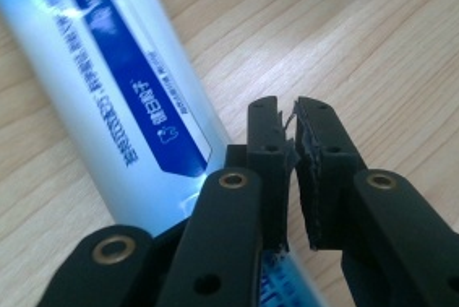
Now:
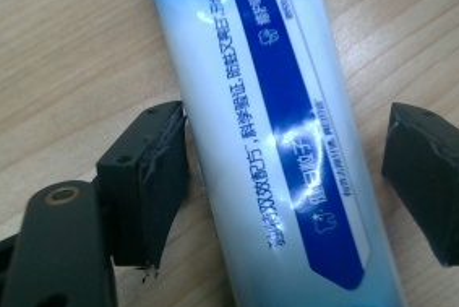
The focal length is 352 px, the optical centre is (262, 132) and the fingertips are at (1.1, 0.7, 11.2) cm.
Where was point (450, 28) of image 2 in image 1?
[278, 13]
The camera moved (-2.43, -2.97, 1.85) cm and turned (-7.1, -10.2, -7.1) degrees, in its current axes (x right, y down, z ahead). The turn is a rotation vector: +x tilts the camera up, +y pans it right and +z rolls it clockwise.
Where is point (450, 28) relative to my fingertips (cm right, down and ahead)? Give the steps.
Match in image 1: (278, 13)
Lens distortion: small
Corrected for the turn = (278, 13) rotated by (7.1, 10.2, 7.1) degrees = (363, -35)
Shift in x = 363 - 450 = -87 px
Pixels from centre = 363 - 262 = 101 px
Depth = (focal length * move right - pixels from centre * move ahead) / shift = (352 * (-2.43) - 101 * 1.85) / (-87) = (-855.36 - 186.85) / (-87) = -1042.21 / (-87) = 12.0 cm
Right of the camera = (x - centre x) * depth / focal length = (450 - 262) * 12.0 / 352 = 6.4 cm
Down from the camera = (y - centre y) * depth / focal length = (28 - 132) * 12.0 / 352 = -3.5 cm
From the fingertips = (right, down, depth) - fingertips = (6.4, -3.5, 12.0) - (1.1, 0.7, 11.2) = (5.3, -4.2, 0.8) cm
Would the fingertips close on that exact spot? no
